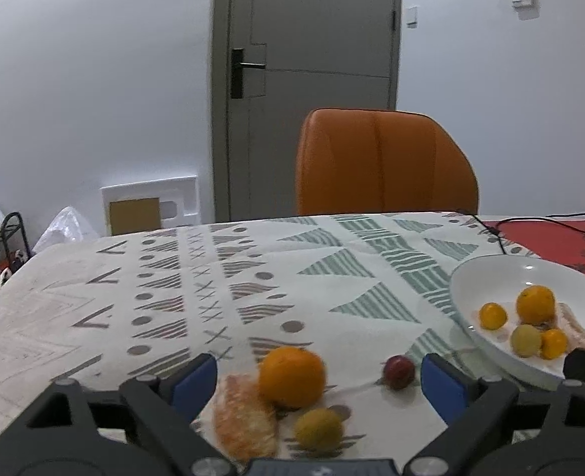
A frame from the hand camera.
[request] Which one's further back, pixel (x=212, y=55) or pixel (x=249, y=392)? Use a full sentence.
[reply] Looking at pixel (x=212, y=55) and pixel (x=249, y=392), the one further back is pixel (x=212, y=55).
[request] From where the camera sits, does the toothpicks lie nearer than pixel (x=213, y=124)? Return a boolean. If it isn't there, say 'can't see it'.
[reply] can't see it
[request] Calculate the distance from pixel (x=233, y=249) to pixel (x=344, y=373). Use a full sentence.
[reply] Pixel (x=344, y=373) lies at a distance from pixel (x=233, y=249) of about 228mm.
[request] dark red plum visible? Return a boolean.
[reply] true
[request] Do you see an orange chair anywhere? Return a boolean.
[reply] true
